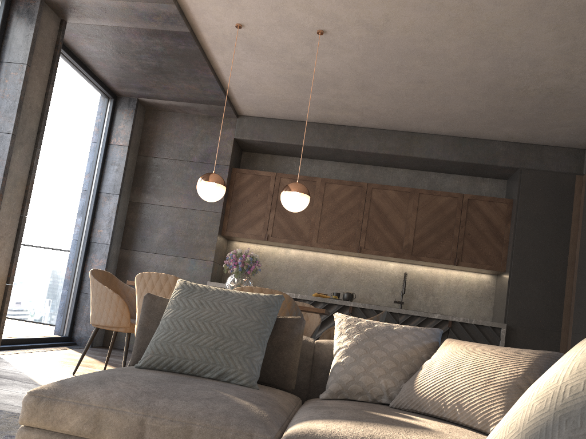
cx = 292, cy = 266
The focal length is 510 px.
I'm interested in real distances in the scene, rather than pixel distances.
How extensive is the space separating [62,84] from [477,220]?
15.6 feet

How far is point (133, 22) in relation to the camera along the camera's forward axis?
14.4 feet

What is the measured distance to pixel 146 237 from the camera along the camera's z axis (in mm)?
6205

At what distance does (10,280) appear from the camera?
14.1 ft

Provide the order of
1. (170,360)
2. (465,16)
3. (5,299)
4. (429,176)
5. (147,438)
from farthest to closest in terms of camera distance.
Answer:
1. (429,176)
2. (5,299)
3. (465,16)
4. (170,360)
5. (147,438)

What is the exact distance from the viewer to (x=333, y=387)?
6.85ft

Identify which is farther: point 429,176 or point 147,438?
point 429,176

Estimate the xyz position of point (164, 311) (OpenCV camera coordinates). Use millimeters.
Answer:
(-601, 213, 2363)

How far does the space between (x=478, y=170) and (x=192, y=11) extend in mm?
3722

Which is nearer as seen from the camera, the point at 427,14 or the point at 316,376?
the point at 316,376

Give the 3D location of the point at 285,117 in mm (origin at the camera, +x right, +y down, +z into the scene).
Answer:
(-87, -1799, 6124)

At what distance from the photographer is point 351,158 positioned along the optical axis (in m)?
6.35

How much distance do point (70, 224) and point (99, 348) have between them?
1.45m

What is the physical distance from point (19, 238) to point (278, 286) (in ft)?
10.0

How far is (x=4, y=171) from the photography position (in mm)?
4047

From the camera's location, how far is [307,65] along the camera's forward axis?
479cm

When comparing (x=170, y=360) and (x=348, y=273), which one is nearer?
(x=170, y=360)

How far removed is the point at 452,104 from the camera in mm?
5152

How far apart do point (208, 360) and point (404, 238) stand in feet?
14.2

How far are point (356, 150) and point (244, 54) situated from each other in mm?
1872

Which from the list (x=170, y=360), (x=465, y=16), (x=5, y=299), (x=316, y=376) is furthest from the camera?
(x=5, y=299)

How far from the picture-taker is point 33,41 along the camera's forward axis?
4172mm

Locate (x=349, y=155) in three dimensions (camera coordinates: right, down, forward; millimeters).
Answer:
(702, -1365, 6232)
